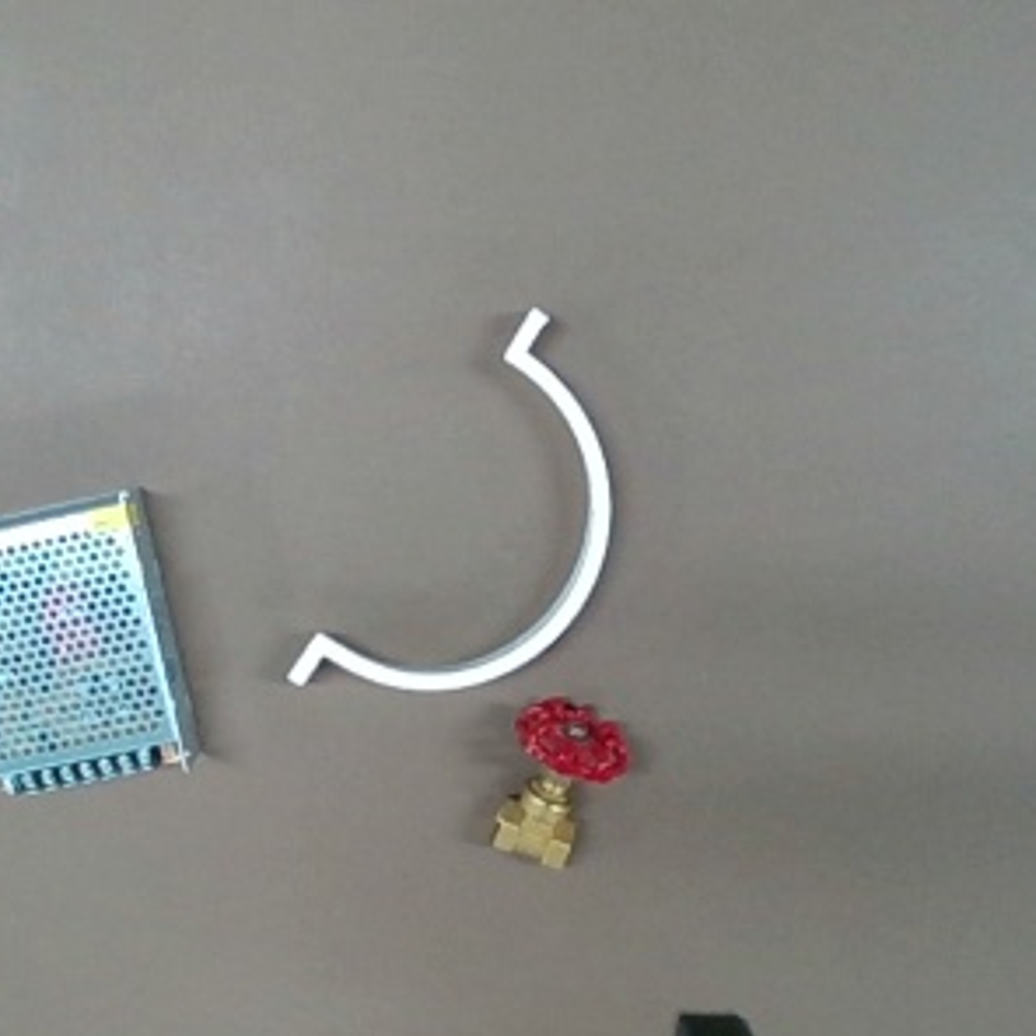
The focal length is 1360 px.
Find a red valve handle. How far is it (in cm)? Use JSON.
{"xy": [561, 733], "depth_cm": 60.3}
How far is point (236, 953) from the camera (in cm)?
65.7
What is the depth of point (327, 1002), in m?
0.657
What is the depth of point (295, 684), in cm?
62.8
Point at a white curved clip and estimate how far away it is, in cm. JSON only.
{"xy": [435, 680], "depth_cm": 61.2}
